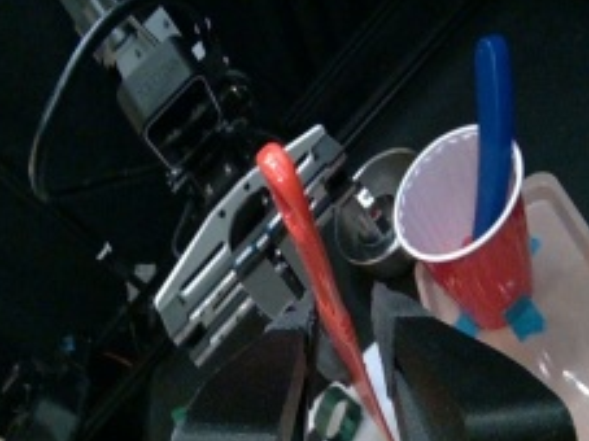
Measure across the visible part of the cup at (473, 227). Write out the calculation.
Actual span ≈ 9.1 cm
Endpoints: (398, 234), (525, 223)
Apparent span = √((525 − 398)² + (234 − 223)²) = 127 px
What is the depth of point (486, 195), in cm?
30.8
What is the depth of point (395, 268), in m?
0.432
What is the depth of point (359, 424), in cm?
39.6
